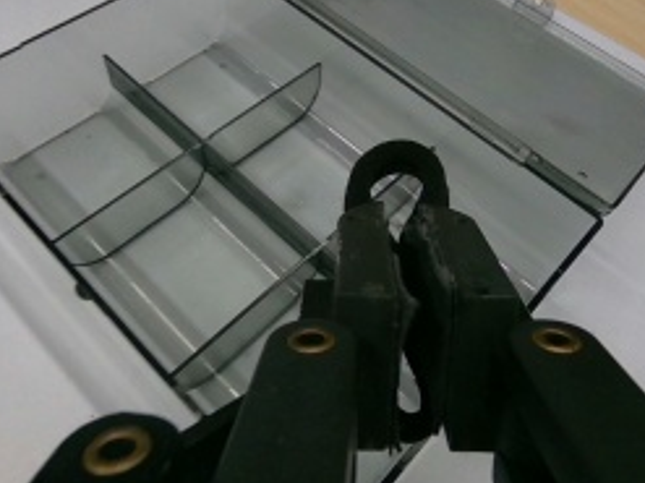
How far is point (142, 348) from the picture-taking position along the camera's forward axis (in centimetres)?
14.3

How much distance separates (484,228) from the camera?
21.3 cm

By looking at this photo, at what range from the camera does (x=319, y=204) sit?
21.9 centimetres

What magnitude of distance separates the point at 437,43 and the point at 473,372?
0.743 ft

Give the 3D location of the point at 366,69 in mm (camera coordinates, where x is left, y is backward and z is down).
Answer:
(-16, -204, -63)

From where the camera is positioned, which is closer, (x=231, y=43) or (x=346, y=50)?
(x=346, y=50)

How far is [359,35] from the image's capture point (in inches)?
8.10

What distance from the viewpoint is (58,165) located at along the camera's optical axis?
0.739ft

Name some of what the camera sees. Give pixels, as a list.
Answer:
- clear compartment box [233, 181]
- small black rubber ring [398, 178]

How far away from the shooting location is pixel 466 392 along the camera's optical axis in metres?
0.078

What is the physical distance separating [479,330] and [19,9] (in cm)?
28.0

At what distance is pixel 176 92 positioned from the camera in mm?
247

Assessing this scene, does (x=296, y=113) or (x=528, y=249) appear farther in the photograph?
(x=296, y=113)

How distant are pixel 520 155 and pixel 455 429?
0.399ft

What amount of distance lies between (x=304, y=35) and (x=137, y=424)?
0.192 metres

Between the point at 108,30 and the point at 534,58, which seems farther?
the point at 534,58

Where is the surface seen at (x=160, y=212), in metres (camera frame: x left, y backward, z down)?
(0.059, -0.212, -0.011)

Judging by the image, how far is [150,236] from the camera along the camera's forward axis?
8.27 inches
